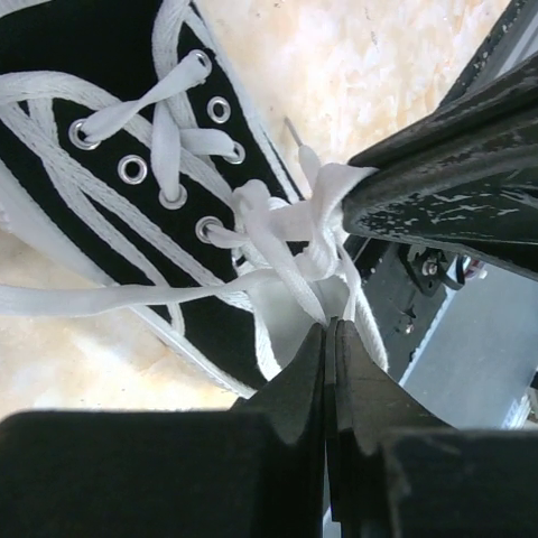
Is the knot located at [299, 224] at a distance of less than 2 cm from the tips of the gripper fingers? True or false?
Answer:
false
